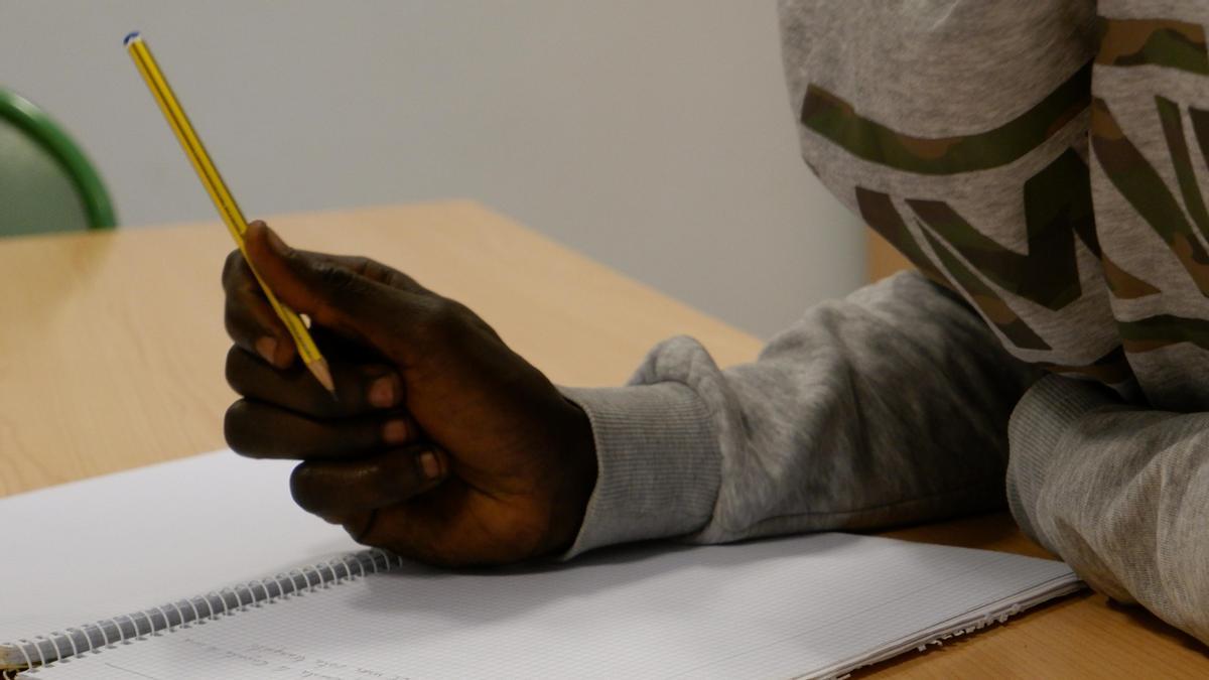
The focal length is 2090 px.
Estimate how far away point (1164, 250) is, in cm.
86.7
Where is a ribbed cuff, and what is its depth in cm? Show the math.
Position in the image: (648, 463)
Edges: (636, 540), (659, 383)
Size in the image = sqrt((659 - 636)^2 + (540 - 383)^2) = 159 px
Real size ≈ 7.8 cm
Depth = focal length * real size / size in the image = 2090 * 7.8 / 159 = 102.5 cm
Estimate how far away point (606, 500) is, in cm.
100.3
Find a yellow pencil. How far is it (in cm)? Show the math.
Position in the image: (222, 198)
Edges: (127, 35), (330, 391)
Size in the image = sqrt((330 - 127)^2 + (391 - 35)^2) = 410 px
Real size ≈ 17.3 cm
Depth = focal length * real size / size in the image = 2090 * 17.3 / 410 = 88.2 cm
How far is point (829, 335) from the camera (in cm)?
112.5
